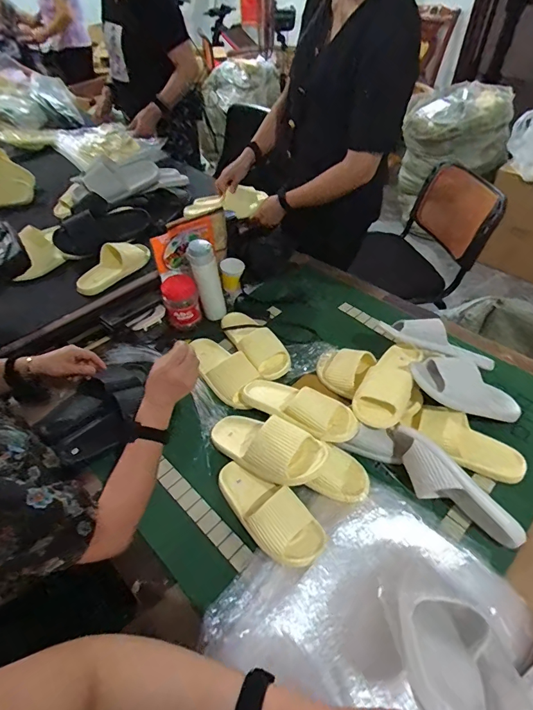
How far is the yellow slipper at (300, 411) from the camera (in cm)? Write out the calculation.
Opposite edges: (248, 384), (357, 434)
True size across the view ~ 25.5 cm
Size in pixels = sqrt((357 - 248)**2 + (434 - 384)**2) = 120 px
Focal length ~ 400 px
Distance from the camera = focal length * true size / size in pixels = 400 * 25.5 / 120 = 85.0 cm
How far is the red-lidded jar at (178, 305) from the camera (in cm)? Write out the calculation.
Opposite edges: (173, 273), (189, 329)
True size across the view ~ 16.0 cm
Size in pixels = sqrt((189 - 173)**2 + (329 - 273)**2) = 58 px
Distance from the camera = focal length * true size / size in pixels = 400 * 16.0 / 58 = 110.3 cm
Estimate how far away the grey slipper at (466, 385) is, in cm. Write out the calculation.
Opposite edges: (410, 371), (520, 407)
True size across the view ~ 23.7 cm
Size in pixels = sqrt((520 - 410)**2 + (407 - 371)**2) = 116 px
Distance from the camera = focal length * true size / size in pixels = 400 * 23.7 / 116 = 81.7 cm
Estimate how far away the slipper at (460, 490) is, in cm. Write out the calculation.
Opposite edges: (391, 431), (515, 549)
True size across the view ~ 30.7 cm
Size in pixels = sqrt((515 - 391)**2 + (549 - 431)**2) = 171 px
Distance from the camera = focal length * true size / size in pixels = 400 * 30.7 / 171 = 71.8 cm
